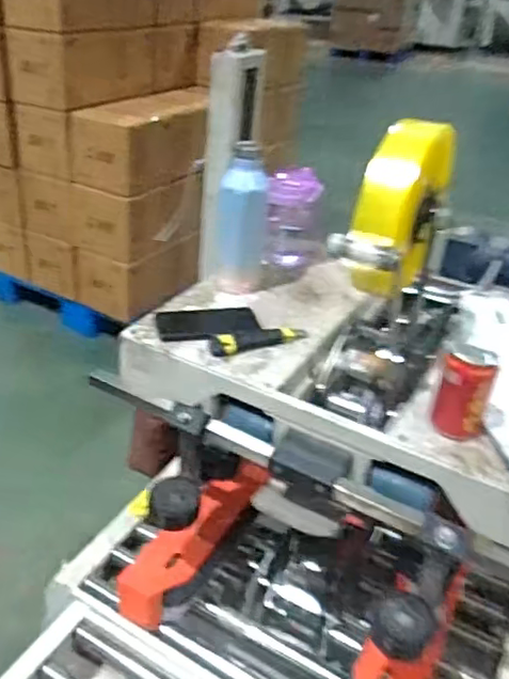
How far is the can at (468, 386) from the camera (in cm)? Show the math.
Endpoints: (473, 345), (452, 439)
Physical size ≈ 12.0 cm
Size in the image = √((473 - 452)² + (439 - 345)²) = 96 px
Focal length ≈ 650 px
Distance from the camera = focal length × physical size / size in the image = 650 × 12.0 / 96 = 81.2 cm
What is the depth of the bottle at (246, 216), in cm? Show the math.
Endpoints: (245, 140), (239, 293)
Physical size ≈ 25.4 cm
Size in the image = √((245 - 239)² + (293 - 140)²) = 153 px
Distance from the camera = focal length × physical size / size in the image = 650 × 25.4 / 153 = 107.9 cm
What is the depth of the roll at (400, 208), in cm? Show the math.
Endpoints: (426, 119), (370, 294)
Physical size ≈ 23.3 cm
Size in the image = √((426 - 370)² + (294 - 119)²) = 184 px
Distance from the camera = focal length × physical size / size in the image = 650 × 23.3 / 184 = 82.3 cm
